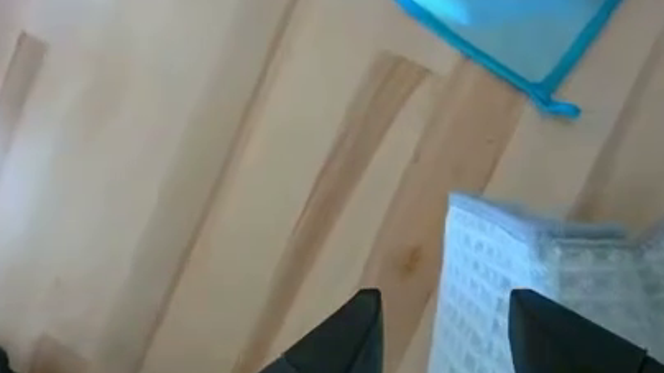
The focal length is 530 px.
Prompt: distance from camera to the pale grey-white waffle towel at pixel column 608, row 296?
a. 0.121 m b. 0.252 m c. 0.525 m
Response: a

Prompt: distance from camera to pixel column 574, row 73?
a. 0.567 m b. 0.266 m c. 1.209 m
Response: b

Prompt: distance from camera to pixel column 285, row 306?
a. 0.674 m b. 0.458 m c. 0.992 m d. 0.311 m
Response: d

Prompt: distance from camera to pixel column 73, row 165?
a. 0.040 m b. 0.083 m c. 0.172 m d. 0.354 m
Response: d

Prompt: distance from camera to pixel column 362, row 304?
a. 0.027 m b. 0.051 m c. 0.014 m d. 0.095 m
Response: d

Prompt: distance from camera to pixel column 589, row 151?
a. 0.426 m b. 0.262 m c. 0.693 m
Response: b

Prompt: Length of the straight line joining pixel column 362, row 304 and the pale grey-white waffle towel at pixel column 608, row 296?
a. 0.067 m b. 0.248 m c. 0.129 m d. 0.475 m
Response: a

Prompt: What's the range from the camera to pixel column 659, row 365?
a. 0.065 m b. 0.106 m
Response: a

